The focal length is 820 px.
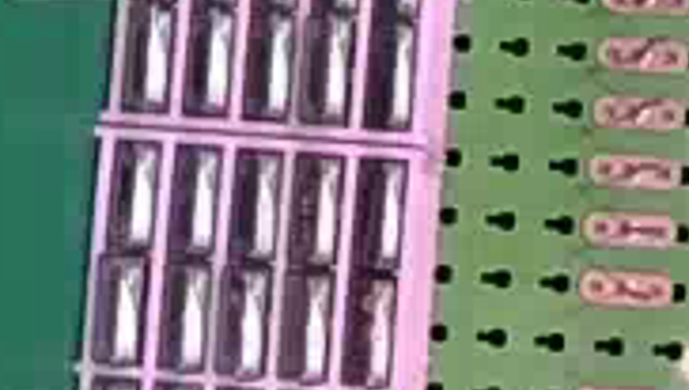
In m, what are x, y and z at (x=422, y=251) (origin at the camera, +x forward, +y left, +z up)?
(0.617, -0.060, -0.043)

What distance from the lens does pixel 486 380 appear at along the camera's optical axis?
26.74 inches

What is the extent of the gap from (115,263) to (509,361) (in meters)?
0.316

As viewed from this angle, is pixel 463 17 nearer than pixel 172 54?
No

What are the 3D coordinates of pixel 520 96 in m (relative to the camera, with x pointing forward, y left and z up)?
(0.684, -0.150, 0.084)

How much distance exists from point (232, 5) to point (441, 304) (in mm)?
293

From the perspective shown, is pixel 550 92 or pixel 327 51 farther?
pixel 550 92

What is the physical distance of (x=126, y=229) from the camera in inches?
23.06

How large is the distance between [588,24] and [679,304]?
9.86 inches

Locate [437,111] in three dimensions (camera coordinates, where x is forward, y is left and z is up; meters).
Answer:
(0.629, -0.073, 0.064)

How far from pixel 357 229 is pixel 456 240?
0.521 ft

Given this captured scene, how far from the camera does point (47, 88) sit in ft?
1.803

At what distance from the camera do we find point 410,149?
0.552 m

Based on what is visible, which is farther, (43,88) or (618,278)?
(618,278)

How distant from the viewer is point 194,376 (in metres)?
0.573

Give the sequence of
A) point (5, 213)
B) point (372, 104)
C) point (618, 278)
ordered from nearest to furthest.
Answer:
point (5, 213)
point (372, 104)
point (618, 278)

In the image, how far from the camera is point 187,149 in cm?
58.4

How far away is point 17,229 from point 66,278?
0.056 m

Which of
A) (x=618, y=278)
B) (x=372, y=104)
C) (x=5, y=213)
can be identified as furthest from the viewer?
(x=618, y=278)

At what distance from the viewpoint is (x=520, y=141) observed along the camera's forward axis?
68.3 cm

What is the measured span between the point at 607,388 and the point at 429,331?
157mm

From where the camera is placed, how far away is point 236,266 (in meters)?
0.570

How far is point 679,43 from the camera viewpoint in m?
0.656
